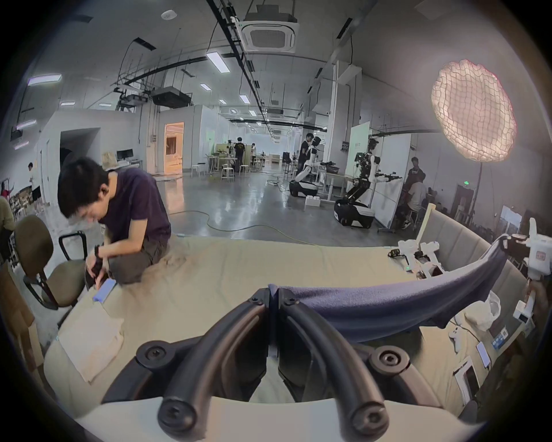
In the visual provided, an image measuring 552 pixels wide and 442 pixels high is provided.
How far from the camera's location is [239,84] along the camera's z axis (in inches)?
191.65

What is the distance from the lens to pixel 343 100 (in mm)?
4430

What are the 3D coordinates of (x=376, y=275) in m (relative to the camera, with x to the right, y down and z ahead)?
(0.526, 0.282, 0.725)

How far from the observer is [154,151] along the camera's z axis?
17.102 feet

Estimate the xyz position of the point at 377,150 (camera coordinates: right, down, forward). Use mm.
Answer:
(2222, -1560, 2908)

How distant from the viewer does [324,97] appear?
5196 mm

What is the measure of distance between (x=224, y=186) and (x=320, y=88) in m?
5.469

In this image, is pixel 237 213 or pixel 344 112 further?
pixel 344 112

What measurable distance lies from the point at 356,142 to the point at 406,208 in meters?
2.038

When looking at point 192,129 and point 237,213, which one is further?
point 192,129

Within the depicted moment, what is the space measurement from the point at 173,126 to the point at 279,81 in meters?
4.818

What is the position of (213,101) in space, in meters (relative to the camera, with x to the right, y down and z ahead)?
(-2.737, -5.186, 5.470)

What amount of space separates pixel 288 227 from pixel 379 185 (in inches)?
87.22

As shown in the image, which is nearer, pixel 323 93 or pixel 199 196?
pixel 199 196

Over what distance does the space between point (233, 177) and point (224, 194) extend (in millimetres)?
1949

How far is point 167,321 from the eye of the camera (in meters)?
0.383

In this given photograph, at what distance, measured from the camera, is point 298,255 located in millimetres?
858

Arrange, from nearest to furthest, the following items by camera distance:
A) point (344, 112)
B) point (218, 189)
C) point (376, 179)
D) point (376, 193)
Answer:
1. point (376, 179)
2. point (376, 193)
3. point (218, 189)
4. point (344, 112)

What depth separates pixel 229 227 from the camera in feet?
6.965

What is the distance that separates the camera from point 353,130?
362.1cm

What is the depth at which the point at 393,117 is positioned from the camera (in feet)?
16.532

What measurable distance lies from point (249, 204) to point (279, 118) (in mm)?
5217

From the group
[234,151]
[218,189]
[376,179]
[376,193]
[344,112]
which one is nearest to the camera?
[376,179]
